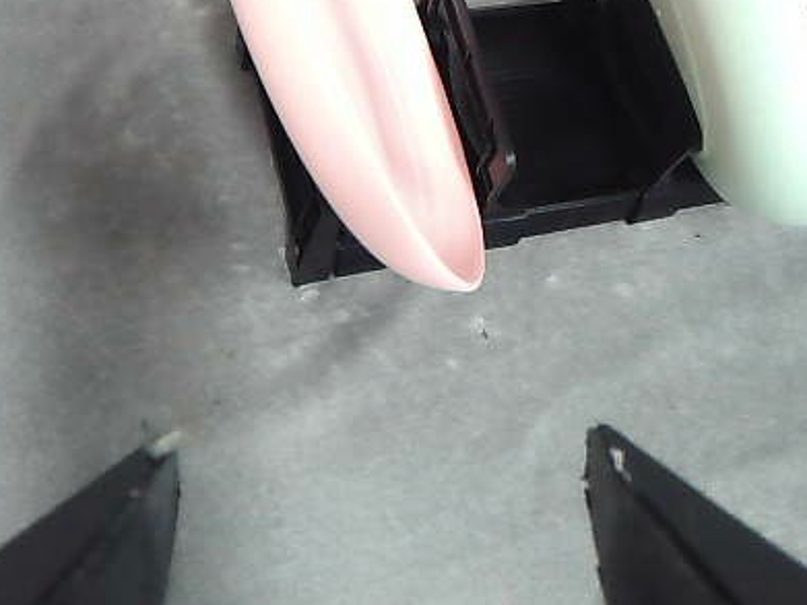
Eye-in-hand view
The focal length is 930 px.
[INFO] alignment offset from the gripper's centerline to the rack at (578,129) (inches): 3.6 right, 1.5 down
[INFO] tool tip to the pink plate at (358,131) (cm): 14.6
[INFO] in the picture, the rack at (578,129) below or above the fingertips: above
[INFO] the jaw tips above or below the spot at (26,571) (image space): above
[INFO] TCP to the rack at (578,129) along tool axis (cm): 32.9
